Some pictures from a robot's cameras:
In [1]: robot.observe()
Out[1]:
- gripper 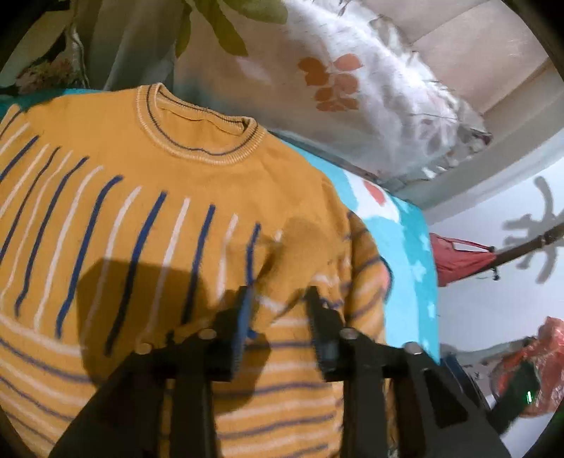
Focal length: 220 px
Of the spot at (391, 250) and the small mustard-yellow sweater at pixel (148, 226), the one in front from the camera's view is the small mustard-yellow sweater at pixel (148, 226).
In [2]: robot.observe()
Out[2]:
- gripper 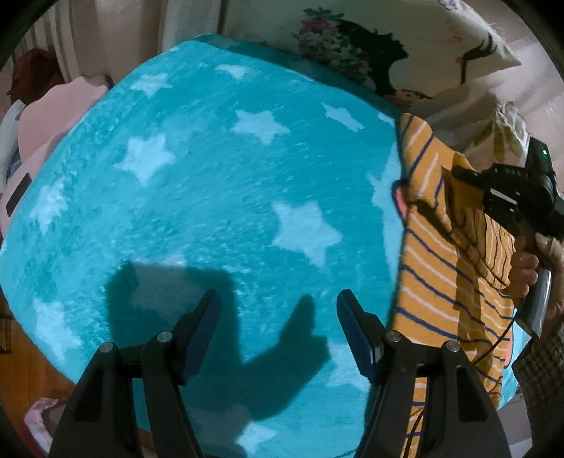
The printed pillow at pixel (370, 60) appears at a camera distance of 0.20 m.
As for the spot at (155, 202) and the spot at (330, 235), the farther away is the spot at (330, 235).
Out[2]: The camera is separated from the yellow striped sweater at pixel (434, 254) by 0.19 m.
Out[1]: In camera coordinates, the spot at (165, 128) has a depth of 0.16 m.
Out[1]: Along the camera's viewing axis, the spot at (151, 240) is 0.13 m out.
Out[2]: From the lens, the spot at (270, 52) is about 0.25 m away.
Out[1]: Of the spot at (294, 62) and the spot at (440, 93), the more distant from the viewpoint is the spot at (440, 93).
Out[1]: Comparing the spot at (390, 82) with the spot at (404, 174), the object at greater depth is the spot at (404, 174).
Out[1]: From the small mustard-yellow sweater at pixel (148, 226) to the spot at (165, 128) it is 0.10 m.
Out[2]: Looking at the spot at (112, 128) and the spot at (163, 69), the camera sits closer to the spot at (112, 128).
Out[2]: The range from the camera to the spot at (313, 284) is 0.16 m.
